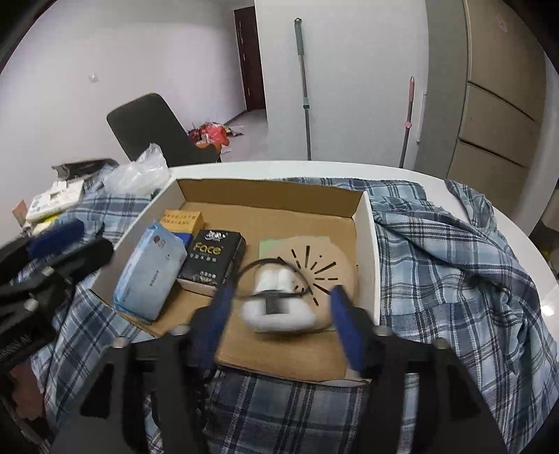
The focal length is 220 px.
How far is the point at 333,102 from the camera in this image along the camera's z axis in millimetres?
1025

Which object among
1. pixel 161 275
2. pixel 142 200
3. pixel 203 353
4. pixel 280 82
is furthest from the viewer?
pixel 280 82

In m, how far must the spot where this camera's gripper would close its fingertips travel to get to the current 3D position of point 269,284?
0.03

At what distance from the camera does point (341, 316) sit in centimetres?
9.3

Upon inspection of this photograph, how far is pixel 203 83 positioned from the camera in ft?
7.38

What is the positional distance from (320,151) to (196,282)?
1.26 meters

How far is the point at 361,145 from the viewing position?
1155mm

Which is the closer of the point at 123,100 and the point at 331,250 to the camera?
the point at 331,250

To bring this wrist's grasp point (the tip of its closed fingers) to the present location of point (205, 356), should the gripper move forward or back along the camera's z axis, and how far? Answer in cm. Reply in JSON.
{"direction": "back", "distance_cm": 6.1}

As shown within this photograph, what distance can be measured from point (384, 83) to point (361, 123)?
11.53 inches

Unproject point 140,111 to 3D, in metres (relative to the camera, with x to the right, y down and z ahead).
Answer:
(-0.571, -0.506, 0.646)

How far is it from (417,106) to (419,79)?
0.18 metres

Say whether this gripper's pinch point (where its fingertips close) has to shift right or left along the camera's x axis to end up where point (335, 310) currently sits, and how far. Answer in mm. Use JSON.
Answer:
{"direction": "right", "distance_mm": 28}

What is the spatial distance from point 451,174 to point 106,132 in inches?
89.28

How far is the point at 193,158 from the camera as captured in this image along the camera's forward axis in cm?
94.1

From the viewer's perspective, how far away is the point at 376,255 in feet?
0.50

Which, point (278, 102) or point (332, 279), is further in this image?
point (278, 102)

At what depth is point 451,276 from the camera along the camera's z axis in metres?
0.16

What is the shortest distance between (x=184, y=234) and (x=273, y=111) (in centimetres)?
119.8

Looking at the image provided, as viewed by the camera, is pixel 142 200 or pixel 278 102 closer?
pixel 142 200

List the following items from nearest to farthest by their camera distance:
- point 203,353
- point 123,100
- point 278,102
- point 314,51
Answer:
point 203,353 < point 314,51 < point 278,102 < point 123,100

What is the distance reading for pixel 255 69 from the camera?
2.99m

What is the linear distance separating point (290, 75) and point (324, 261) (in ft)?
3.97

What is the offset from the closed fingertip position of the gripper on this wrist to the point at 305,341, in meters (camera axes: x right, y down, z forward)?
(0.019, 0.047, 0.020)

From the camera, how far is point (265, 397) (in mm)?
121

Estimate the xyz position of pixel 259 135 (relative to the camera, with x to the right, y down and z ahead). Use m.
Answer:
(-0.252, -1.268, 2.585)

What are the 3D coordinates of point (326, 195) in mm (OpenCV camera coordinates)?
(52, -42, 227)
